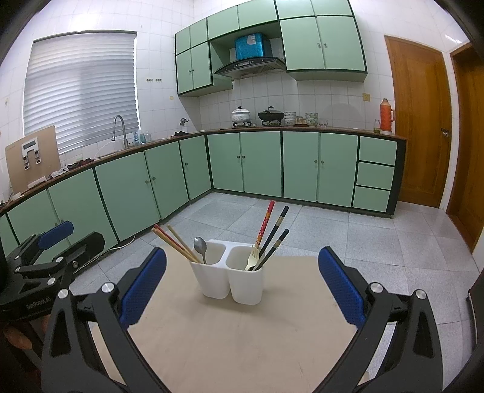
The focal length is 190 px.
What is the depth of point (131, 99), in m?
1.64
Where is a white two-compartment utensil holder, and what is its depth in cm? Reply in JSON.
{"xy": [224, 273], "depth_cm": 33.1}
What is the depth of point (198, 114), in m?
2.60
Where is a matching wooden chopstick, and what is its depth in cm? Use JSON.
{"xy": [286, 208], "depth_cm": 33.2}
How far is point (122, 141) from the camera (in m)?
1.66
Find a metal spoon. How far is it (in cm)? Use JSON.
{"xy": [199, 243], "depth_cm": 38.3}
